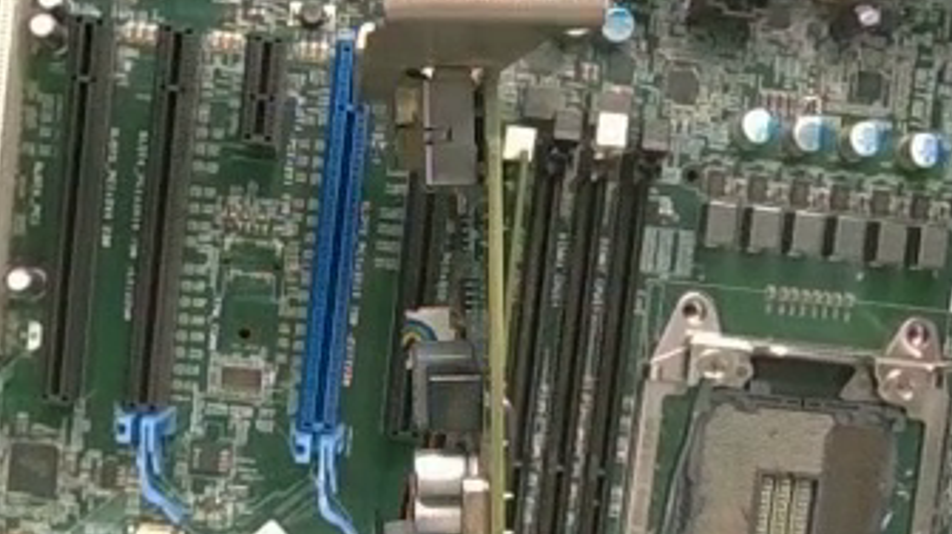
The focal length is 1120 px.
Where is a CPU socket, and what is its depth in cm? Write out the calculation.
Location: (785, 504)
Endpoints: (630, 496), (932, 532)
Span in pixels = √((932 - 630)² + (532 - 496)²) = 304 px
Physical span ≈ 7.7 cm
Depth = focal length · physical span / span in pixels = 1120 · 7.7 / 304 = 28.4 cm
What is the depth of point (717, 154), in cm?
26.9
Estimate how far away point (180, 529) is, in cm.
26.9
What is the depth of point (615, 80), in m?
0.267
